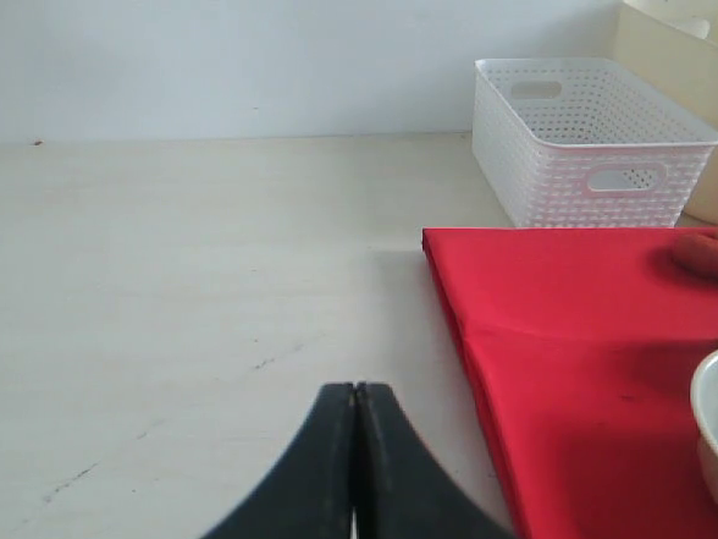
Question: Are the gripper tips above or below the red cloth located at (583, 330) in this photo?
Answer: Below

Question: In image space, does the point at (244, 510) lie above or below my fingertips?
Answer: Below

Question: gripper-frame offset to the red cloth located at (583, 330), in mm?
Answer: Right 146 millimetres, then down 104 millimetres, then forward 250 millimetres

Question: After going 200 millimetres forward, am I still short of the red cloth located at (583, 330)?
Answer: Yes

